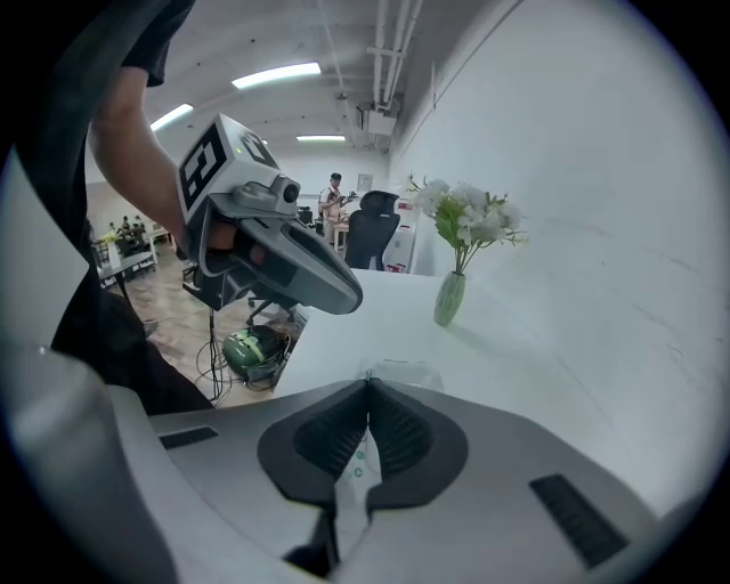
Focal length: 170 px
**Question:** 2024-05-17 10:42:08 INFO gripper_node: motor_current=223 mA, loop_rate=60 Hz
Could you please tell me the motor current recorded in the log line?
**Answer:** 223 mA

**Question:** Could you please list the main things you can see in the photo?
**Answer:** I can see a vase of white flowers, a white table, a person's arm with a hand-held gripper, an office chair, a person in the background, ceiling lights, and gripper jaws in the foreground.

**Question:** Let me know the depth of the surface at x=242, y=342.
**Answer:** 1046 millimetres

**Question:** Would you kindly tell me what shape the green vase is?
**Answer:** It is a tall, slender vase with a rounded, slightly bulging body.

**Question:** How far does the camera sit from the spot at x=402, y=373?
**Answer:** 218 millimetres

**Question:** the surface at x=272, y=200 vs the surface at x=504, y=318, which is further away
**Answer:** the surface at x=504, y=318

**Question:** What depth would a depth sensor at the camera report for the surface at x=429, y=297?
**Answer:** 558 millimetres

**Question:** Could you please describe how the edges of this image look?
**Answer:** The corners are black and the view is rounded, as with a fisheye lens.

